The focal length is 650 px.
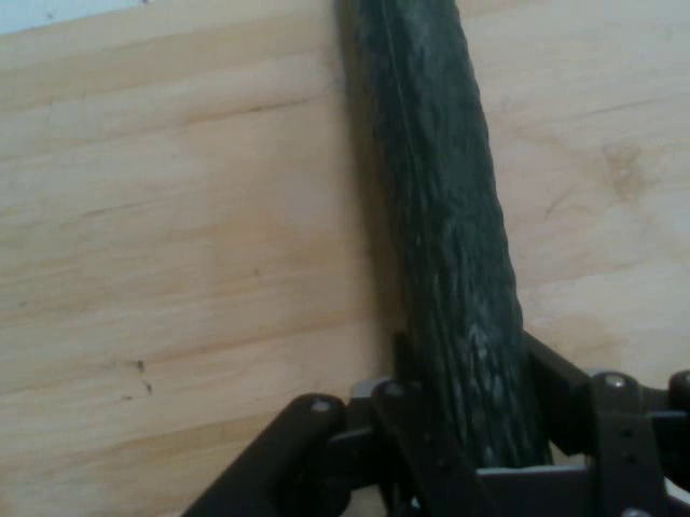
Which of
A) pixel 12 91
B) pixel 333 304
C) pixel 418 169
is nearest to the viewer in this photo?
pixel 418 169

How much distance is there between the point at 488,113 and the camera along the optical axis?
0.787 feet

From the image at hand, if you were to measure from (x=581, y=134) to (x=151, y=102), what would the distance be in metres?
0.161

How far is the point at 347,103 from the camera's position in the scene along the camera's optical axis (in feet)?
0.808

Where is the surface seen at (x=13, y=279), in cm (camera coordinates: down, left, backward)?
(0.8, 11.4, -22.7)

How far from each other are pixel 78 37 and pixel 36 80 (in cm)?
2.5

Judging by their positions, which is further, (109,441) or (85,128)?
(85,128)

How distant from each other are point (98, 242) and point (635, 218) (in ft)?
0.603

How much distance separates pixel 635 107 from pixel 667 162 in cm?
2.4

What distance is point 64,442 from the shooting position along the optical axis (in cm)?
20.2

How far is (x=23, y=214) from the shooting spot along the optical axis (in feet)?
0.776

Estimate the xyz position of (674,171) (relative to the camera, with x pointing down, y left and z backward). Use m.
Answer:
(-0.030, -0.113, -0.226)

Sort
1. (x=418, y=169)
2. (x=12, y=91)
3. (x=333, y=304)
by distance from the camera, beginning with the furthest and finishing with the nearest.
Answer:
1. (x=12, y=91)
2. (x=333, y=304)
3. (x=418, y=169)

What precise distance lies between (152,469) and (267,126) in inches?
4.96

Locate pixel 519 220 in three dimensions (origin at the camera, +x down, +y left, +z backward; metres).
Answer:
(-0.013, -0.059, -0.222)

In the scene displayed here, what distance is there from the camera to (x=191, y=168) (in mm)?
240

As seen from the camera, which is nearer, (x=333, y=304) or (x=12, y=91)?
(x=333, y=304)

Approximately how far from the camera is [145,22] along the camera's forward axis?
270 mm

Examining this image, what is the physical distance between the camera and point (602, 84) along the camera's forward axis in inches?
9.52

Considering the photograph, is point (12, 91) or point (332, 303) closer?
point (332, 303)

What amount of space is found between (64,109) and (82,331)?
0.093m

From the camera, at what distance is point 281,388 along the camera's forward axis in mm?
205

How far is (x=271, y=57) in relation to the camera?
258mm
